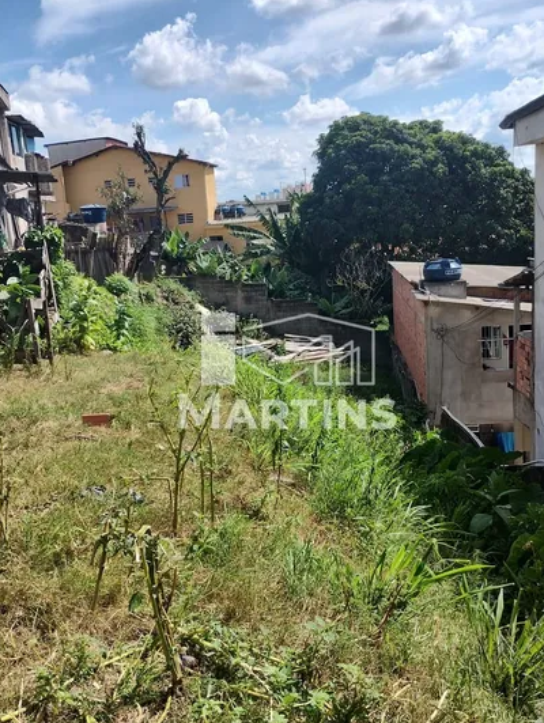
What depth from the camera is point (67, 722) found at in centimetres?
248

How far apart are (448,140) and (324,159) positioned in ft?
13.9

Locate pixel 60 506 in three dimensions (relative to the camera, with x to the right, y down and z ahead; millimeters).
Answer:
(-1412, 968, 4289)

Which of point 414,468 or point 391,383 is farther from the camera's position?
point 391,383

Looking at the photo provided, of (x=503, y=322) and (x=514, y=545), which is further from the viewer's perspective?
(x=503, y=322)

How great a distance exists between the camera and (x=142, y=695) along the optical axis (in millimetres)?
2624

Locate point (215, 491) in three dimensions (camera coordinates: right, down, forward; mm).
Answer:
(-431, 994, 4886)

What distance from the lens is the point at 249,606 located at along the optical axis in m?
3.25

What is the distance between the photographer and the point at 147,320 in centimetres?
1340

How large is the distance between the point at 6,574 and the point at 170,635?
4.02ft

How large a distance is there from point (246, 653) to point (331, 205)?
1951 centimetres

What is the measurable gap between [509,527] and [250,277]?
52.9 ft

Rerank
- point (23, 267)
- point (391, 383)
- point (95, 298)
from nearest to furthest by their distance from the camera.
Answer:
1. point (23, 267)
2. point (95, 298)
3. point (391, 383)

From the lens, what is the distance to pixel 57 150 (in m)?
39.9

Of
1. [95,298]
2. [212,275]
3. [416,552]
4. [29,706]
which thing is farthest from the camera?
[212,275]

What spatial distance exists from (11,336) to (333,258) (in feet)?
46.7

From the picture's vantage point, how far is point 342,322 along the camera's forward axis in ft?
62.1

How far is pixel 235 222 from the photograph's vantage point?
3197 centimetres

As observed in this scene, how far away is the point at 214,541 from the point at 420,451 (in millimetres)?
4116

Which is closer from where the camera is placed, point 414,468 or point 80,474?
point 80,474

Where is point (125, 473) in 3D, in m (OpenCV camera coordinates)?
(-1.14, 0.87, 4.99)

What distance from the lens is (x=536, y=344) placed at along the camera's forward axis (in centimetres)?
928

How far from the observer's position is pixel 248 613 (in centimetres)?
322
